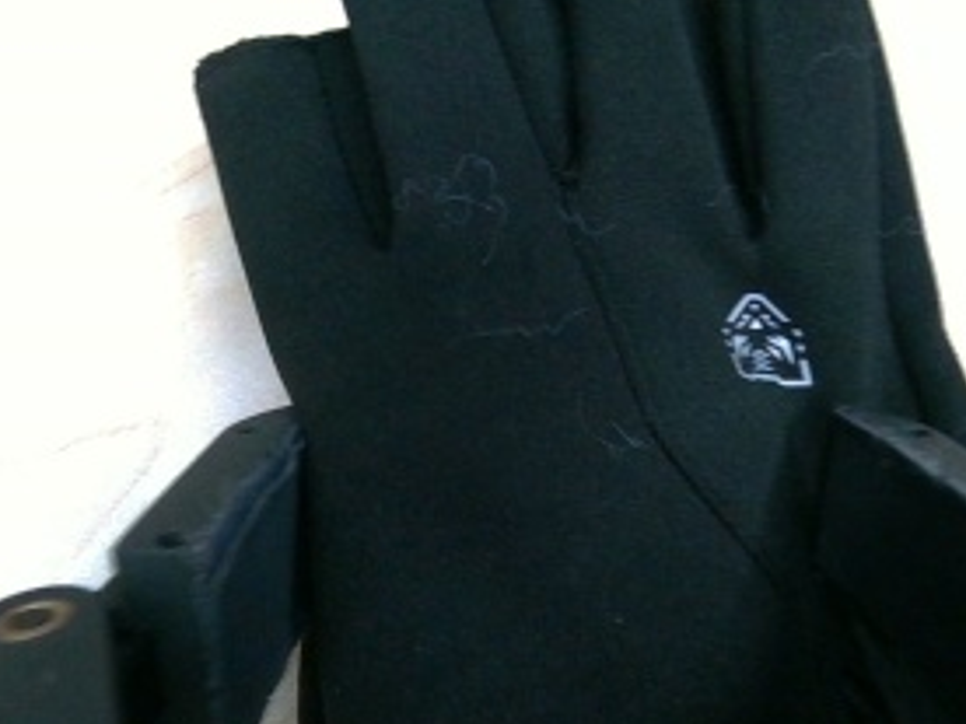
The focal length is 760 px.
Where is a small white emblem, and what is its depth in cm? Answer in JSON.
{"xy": [764, 337], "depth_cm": 9.9}
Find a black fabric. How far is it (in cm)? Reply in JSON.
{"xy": [568, 183], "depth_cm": 10.2}
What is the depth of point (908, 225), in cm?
10.9
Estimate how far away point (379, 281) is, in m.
0.097
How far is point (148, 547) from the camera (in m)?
0.065
